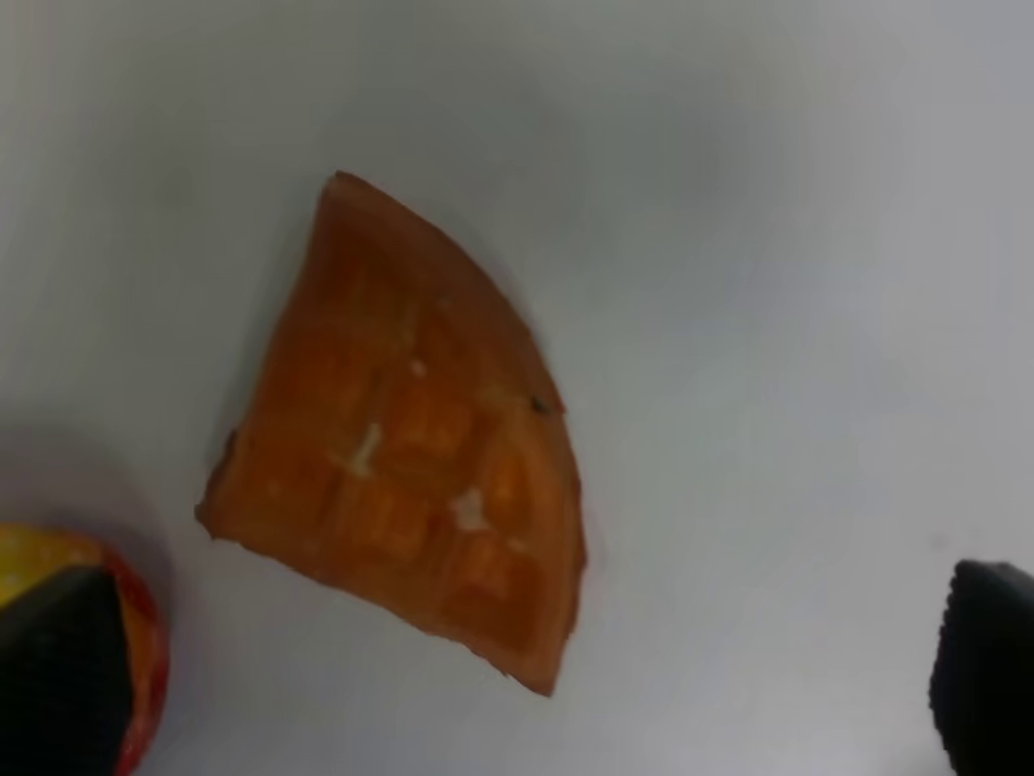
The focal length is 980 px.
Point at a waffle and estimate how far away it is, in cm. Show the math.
Position in the image: (399, 468)
Edge pixels: (362, 597), (505, 300)
Size in the image = √((505 - 362)² + (597 - 300)²) = 330 px
Real size ≈ 6.6 cm
Depth = focal length × real size / size in the image = 980 × 6.6 / 330 = 19.6 cm
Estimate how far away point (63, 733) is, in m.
0.102
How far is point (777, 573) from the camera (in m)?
0.216
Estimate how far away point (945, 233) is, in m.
0.212
